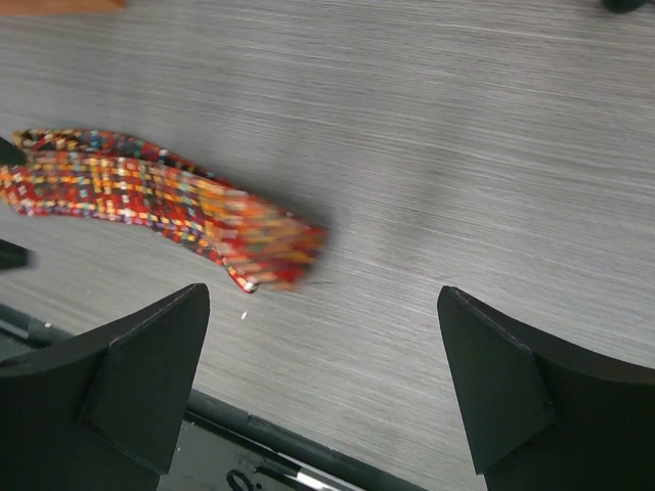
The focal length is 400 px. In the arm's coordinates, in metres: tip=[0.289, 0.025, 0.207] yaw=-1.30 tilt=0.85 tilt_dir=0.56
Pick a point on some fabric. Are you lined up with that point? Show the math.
Fabric: pixel (110, 176)
Where the gripper would land if it went straight down: (397, 250)
Error right in the image ~ -0.270 m
Error up in the image ~ 0.066 m
Image right, in the arm's axes = (cos(yaw), sin(yaw)) = (cos(-1.30), sin(-1.30)) = (0.267, -0.964)
Image up, in the arm's axes = (-sin(yaw), cos(yaw)) = (0.964, 0.267)
Move = error right * image right + error up * image up = -0.270 * (0.267, -0.964) + 0.066 * (0.964, 0.267) = (-0.008, 0.278) m
Goal = tip + move = (0.289, 0.025) + (-0.008, 0.278) = (0.281, 0.303) m
Distance to move = sqrt((-0.008)**2 + 0.278**2) = 0.278 m
Lined up (within 0.02 m)? 0.278 >= 0.02, so no
